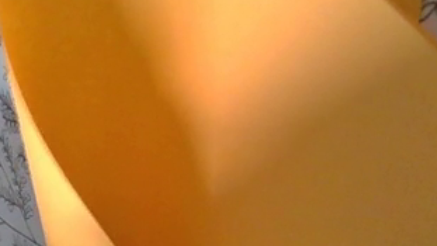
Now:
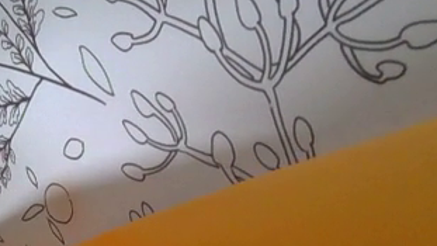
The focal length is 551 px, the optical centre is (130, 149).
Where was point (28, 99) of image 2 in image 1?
out of view
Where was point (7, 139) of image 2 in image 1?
out of view
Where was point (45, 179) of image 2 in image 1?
out of view
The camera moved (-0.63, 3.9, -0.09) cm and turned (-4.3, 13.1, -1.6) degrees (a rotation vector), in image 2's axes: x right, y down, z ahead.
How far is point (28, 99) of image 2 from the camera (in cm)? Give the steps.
Match in image 1: out of view, so can't triangulate
Estimated depth ~ 11.7 cm
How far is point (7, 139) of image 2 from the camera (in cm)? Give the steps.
Match in image 1: out of view, so can't triangulate
Estimated depth ~ 12.4 cm
